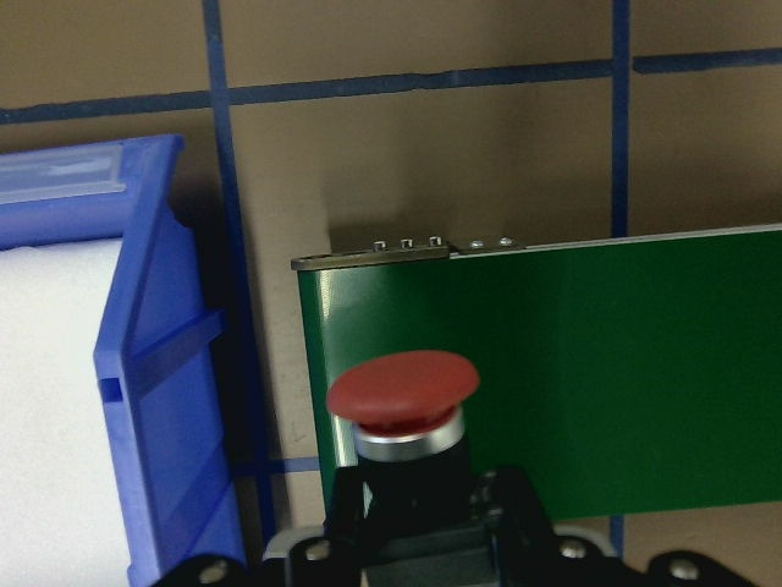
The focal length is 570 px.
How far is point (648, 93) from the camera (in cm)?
33.9
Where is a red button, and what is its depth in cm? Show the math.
Position in the image: (403, 391)
Edge pixels: (327, 403), (477, 383)
Size in pixels = sqrt((477 - 327)^2 + (403 - 383)^2) = 151 px
Real size ≈ 4.2 cm
Distance from the camera = focal length * real size / size in pixels = 570 * 4.2 / 151 = 15.9 cm
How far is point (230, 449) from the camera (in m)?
0.381
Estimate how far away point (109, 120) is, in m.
0.344
